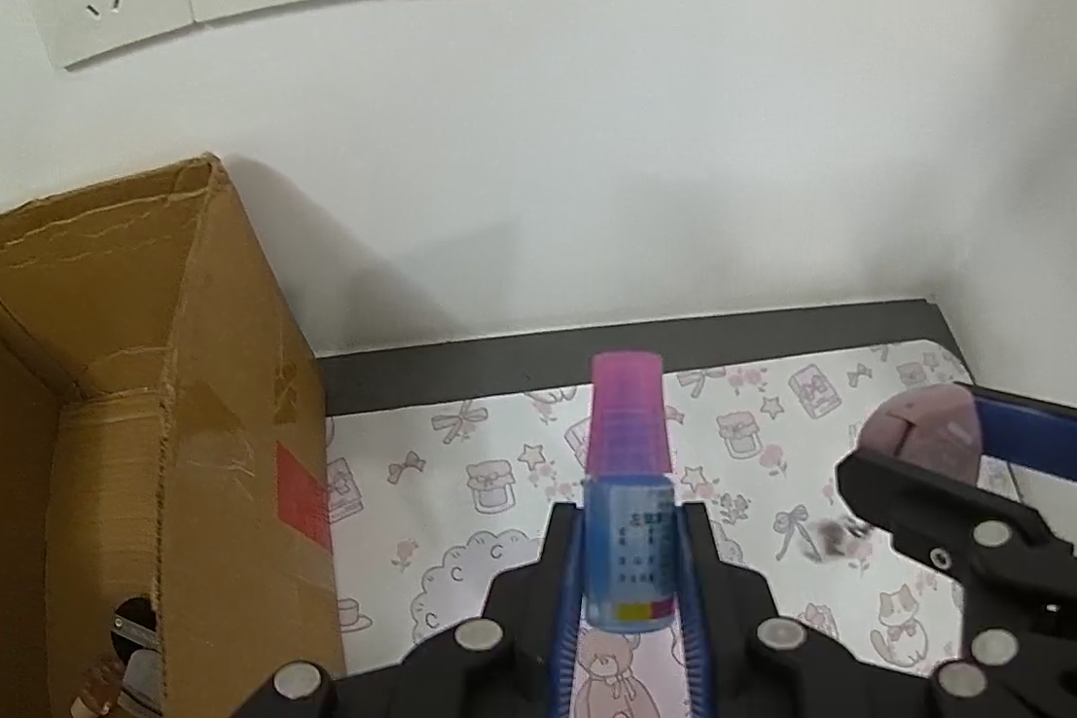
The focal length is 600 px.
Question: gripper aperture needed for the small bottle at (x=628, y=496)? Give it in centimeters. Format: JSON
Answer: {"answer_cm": 1.8}

